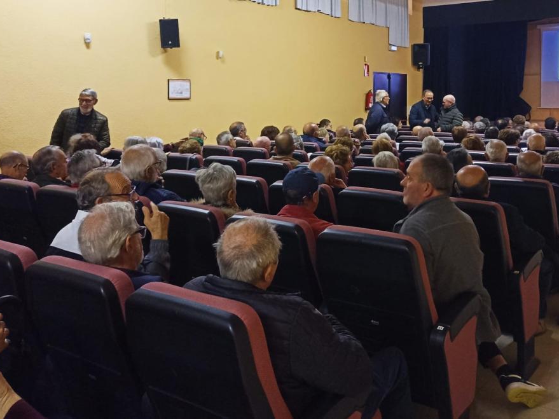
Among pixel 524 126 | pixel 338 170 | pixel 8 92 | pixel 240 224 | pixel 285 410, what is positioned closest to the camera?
pixel 285 410

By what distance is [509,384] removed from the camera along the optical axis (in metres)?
2.55

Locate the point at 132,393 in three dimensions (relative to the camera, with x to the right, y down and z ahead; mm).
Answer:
(-448, 563, 1844)

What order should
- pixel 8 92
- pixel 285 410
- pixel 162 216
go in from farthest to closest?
pixel 8 92, pixel 162 216, pixel 285 410

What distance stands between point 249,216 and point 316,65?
9432 millimetres

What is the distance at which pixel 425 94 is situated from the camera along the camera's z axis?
993 centimetres

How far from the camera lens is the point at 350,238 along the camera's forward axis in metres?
2.11

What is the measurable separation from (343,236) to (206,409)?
813 millimetres

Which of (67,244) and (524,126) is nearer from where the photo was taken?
(67,244)

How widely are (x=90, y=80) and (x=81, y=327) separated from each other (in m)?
6.47

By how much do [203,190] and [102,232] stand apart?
101cm

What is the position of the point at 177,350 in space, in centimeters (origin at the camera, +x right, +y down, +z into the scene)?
(-26, 36, 154)

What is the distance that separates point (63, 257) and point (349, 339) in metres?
0.92

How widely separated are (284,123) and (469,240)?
8.62m

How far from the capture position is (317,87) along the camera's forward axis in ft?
37.8

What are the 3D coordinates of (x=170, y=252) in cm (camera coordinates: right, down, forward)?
(-53, 20, 290)

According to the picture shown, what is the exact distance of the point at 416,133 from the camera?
26.4 ft

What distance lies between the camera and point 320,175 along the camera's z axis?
130 inches

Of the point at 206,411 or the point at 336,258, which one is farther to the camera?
the point at 336,258

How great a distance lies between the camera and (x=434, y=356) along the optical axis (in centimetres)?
207

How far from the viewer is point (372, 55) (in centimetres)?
1295

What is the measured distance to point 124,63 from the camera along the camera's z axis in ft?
26.3

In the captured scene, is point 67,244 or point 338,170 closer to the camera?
point 67,244
